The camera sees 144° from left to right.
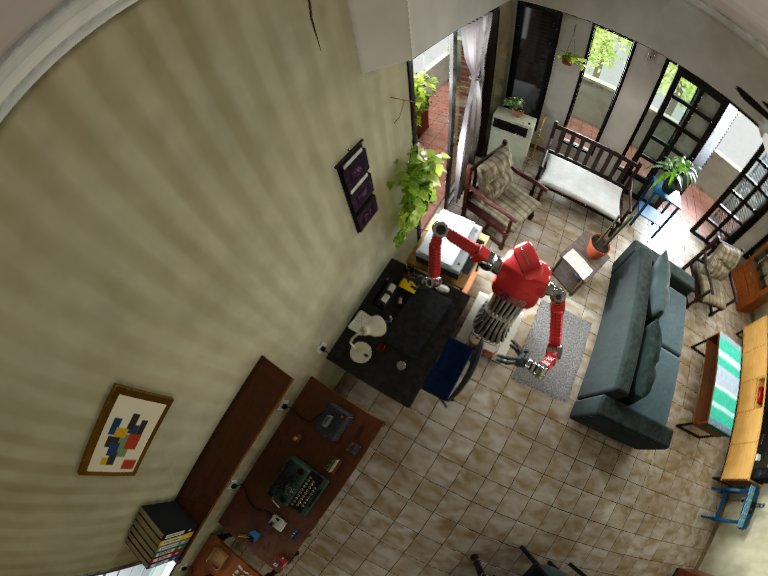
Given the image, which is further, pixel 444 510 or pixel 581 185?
pixel 581 185

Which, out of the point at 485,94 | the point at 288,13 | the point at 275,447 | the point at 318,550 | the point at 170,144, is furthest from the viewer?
the point at 485,94

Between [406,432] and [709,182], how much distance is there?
6.38 m

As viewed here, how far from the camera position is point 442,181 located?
3.62 metres

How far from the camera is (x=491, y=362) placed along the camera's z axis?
2643mm

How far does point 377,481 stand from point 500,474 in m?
1.08

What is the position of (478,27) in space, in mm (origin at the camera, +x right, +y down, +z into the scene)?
(666, -1835, 1534)

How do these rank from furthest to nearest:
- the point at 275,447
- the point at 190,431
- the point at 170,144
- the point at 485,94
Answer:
the point at 485,94
the point at 275,447
the point at 190,431
the point at 170,144

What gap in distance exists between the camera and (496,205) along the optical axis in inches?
105.64

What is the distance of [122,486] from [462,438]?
2466 mm

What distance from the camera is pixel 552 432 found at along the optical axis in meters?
2.28

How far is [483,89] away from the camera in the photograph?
282.6 centimetres

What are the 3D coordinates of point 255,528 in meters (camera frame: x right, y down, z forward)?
(-0.910, 1.703, 1.563)

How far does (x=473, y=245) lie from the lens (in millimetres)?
1745

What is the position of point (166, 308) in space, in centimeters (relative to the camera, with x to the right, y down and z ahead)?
(-69.1, 6.5, 80.2)

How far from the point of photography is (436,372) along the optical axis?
221.5 centimetres

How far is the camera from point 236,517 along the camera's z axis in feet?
5.25

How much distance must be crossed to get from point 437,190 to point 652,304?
268.5 cm

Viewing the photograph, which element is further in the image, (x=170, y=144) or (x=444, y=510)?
(x=444, y=510)

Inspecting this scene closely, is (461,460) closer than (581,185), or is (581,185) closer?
(461,460)

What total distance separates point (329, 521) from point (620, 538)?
9.533 ft

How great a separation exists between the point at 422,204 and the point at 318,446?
1.68m

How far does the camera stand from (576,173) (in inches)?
117.75
